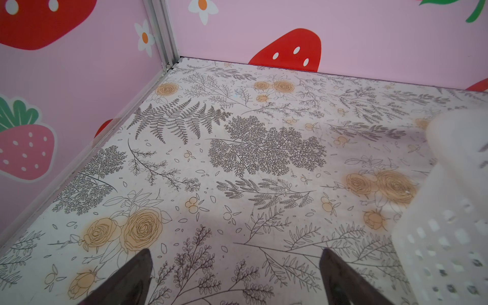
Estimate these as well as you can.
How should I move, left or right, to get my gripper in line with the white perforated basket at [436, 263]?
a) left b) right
b

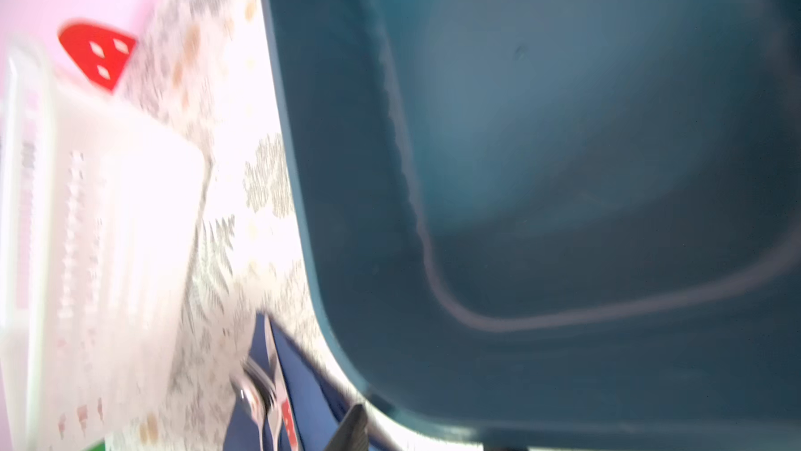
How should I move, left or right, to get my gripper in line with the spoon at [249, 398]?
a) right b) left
b

